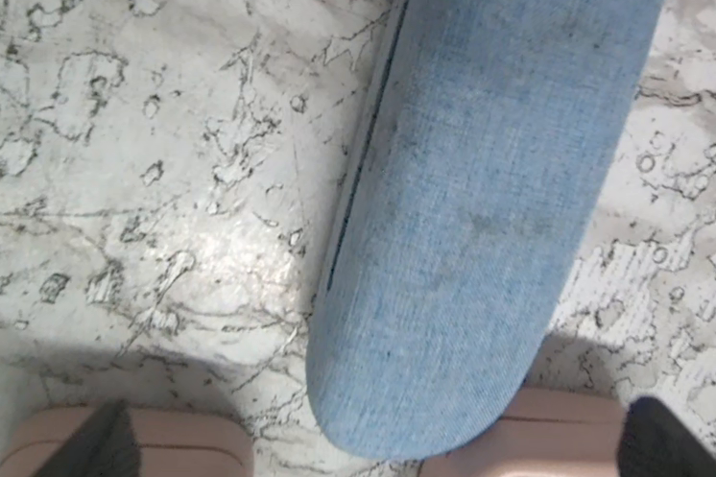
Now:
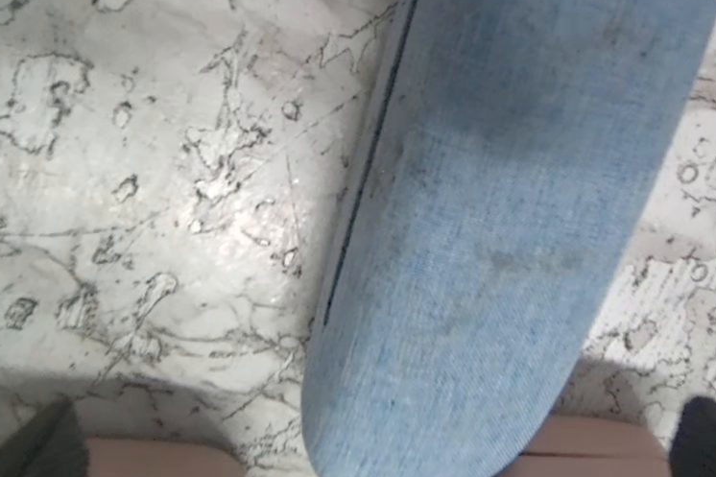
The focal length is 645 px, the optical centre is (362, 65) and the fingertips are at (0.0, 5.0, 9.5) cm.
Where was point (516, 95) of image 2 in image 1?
[491, 78]
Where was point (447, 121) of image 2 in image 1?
[433, 100]
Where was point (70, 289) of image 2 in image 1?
[99, 265]
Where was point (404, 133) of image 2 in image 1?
[398, 113]
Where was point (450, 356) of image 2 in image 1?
[438, 311]
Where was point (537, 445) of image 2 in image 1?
[517, 410]
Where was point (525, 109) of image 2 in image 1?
[499, 91]
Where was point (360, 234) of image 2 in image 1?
[360, 204]
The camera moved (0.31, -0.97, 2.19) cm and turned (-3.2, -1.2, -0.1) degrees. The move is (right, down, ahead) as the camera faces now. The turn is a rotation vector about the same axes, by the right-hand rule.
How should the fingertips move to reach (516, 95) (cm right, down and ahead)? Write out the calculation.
In image 1: (491, 78)
Lens distortion: small
With the camera's turn undone = (491, 78) rotated by (3.2, 1.2, 0.1) degrees = (505, 42)
Shift in y = 42 − 95 = -53 px
Pixels from centre = 42 − 65 = -23 px
Depth = (focal length × move down − pixels from centre × move ahead) ÷ shift = (645 × (-0.97) − (-23) × 2.19) ÷ (-53) = (-625.65 − (-50.37)) ÷ (-53) = -575.28 ÷ (-53) = 10.9 cm
Right of the camera = (x − centre x) × depth ÷ focal length = (516 − 362) × 10.9 ÷ 645 = 2.6 cm
Down from the camera = (y − centre y) × depth ÷ focal length = (95 − 65) × 10.9 ÷ 645 = 0.5 cm
Offset = (right, down, depth) − fingertips = (2.6, 0.5, 10.9) − (0.0, 5.0, 9.5) = (2.6, -4.5, 1.4) cm
Between the fingers? no
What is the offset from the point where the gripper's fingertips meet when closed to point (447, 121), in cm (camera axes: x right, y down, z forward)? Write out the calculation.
In image 1: (433, 100)
Lens distortion: small
With the camera's turn undone = (433, 100) rotated by (3.2, 1.2, 0.1) degrees = (447, 64)
Shift in y = 64 − 121 = -57 px
Pixels from centre = 64 − 65 = -1 px
Depth = (focal length × move down − pixels from centre × move ahead) ÷ shift = (645 × (-0.97) − (-1) × 2.19) ÷ (-57) = (-625.65 − (-2.19)) ÷ (-57) = -623.46 ÷ (-57) = 10.9 cm
Right of the camera = (x − centre x) × depth ÷ focal length = (447 − 362) × 10.9 ÷ 645 = 1.4 cm
Down from the camera = (y − centre y) × depth ÷ focal length = (121 − 65) × 10.9 ÷ 645 = 0.9 cm
Offset = (right, down, depth) − fingertips = (1.4, 0.9, 10.9) − (0.0, 5.0, 9.5) = (1.4, -4.1, 1.4) cm
Between the fingers? no
